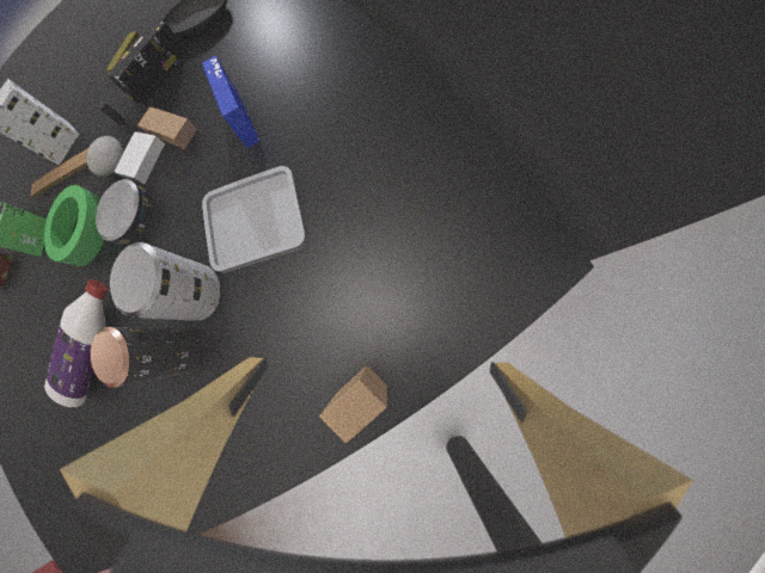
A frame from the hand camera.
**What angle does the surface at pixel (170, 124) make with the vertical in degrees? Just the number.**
90

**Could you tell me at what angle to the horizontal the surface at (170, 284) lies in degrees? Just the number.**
90

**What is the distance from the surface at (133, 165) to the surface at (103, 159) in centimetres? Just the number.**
5.4

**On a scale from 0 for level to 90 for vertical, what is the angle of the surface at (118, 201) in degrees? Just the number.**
0

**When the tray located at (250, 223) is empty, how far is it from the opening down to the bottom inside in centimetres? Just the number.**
1.0

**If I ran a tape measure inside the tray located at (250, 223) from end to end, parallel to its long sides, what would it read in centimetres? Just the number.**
10.4

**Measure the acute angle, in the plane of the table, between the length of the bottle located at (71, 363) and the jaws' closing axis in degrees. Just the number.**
63

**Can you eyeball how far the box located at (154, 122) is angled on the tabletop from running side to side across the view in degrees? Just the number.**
27

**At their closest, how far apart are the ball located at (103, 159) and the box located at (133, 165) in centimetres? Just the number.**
0.8

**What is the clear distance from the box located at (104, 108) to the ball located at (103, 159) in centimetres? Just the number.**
4.6

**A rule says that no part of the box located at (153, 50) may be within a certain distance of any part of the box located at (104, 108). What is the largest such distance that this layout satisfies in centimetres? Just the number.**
3.3

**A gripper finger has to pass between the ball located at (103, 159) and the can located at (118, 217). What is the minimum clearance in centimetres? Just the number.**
3.4

